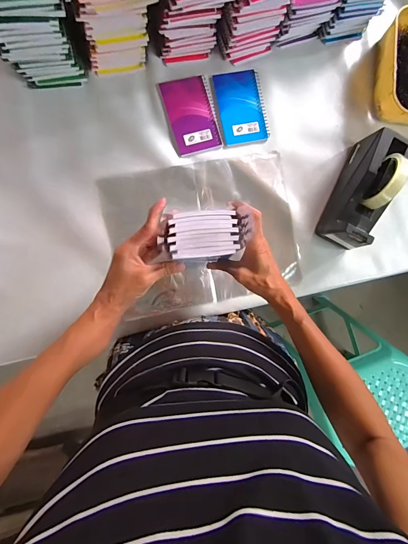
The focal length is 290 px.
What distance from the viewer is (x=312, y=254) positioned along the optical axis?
0.547 metres

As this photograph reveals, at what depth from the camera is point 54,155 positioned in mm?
496

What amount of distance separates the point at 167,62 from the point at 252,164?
0.241 metres

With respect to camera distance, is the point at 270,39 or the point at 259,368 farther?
the point at 270,39

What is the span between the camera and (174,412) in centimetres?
27.9

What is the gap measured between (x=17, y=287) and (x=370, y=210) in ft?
1.999

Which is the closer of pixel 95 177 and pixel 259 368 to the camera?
pixel 259 368

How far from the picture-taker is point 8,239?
0.509 meters

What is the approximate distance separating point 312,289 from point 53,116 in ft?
1.825

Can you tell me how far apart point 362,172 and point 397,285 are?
53.18 inches

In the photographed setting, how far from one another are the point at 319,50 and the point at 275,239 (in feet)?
1.263

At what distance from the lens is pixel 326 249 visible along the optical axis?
550 millimetres

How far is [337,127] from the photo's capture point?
0.531 metres

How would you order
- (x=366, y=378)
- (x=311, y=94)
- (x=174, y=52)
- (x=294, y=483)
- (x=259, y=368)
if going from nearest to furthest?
(x=294, y=483), (x=259, y=368), (x=174, y=52), (x=311, y=94), (x=366, y=378)

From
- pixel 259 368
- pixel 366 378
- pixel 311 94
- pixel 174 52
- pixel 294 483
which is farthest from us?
pixel 366 378

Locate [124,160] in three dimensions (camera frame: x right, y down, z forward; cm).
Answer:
(-13.8, -20.3, 51.3)

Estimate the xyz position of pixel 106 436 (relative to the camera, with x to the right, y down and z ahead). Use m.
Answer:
(-0.076, 0.128, 0.258)

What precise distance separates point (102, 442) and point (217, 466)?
0.093 metres

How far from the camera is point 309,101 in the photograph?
52.0cm

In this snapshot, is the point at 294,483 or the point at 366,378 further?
the point at 366,378

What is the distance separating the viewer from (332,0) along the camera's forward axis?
41.7 centimetres

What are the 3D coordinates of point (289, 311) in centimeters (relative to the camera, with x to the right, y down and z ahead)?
(11.8, 4.9, 39.6)

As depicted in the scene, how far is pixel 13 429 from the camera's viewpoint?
13.38 inches
